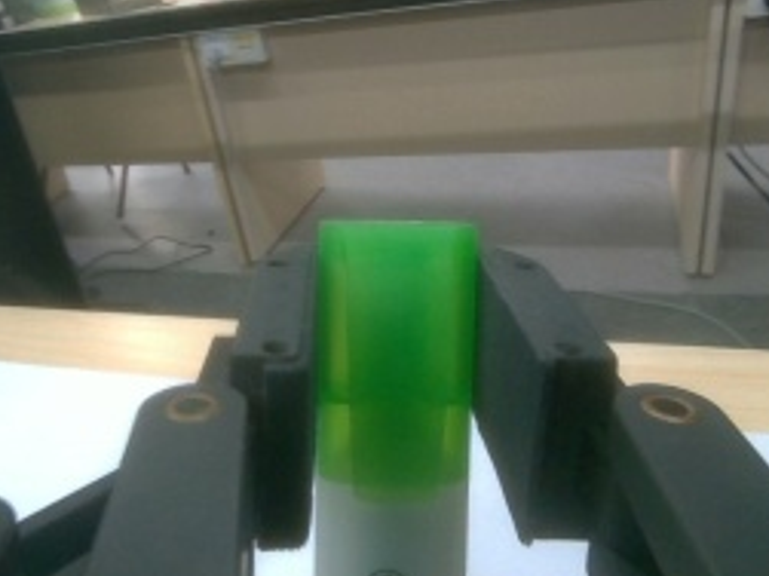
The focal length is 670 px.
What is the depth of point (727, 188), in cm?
186.8
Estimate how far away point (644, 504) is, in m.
0.062
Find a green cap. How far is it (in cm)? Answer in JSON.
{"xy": [396, 268], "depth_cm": 9.1}
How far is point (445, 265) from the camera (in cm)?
9.1
